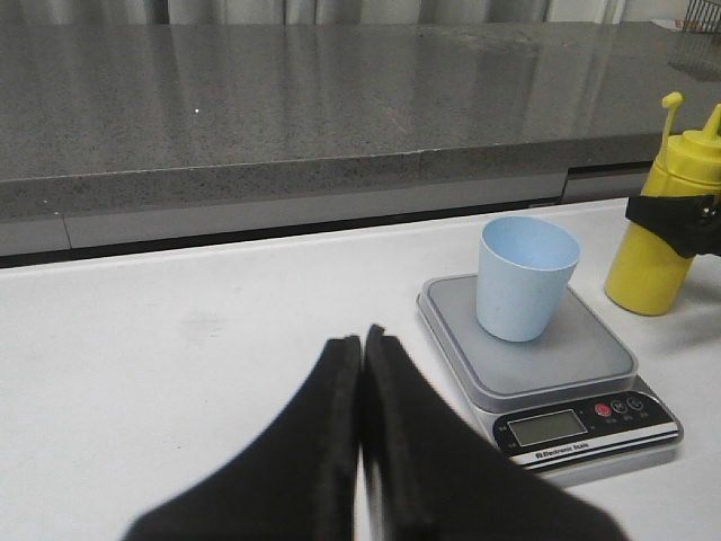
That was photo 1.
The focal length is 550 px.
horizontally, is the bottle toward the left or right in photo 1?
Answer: right
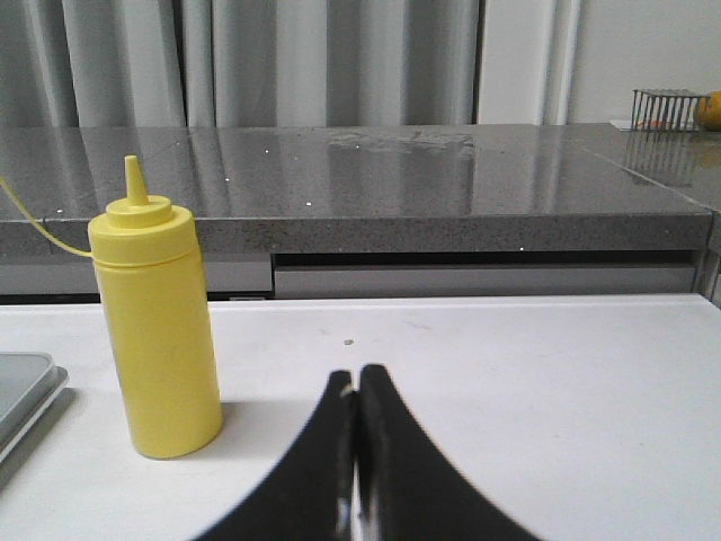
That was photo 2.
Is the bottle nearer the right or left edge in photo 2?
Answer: left
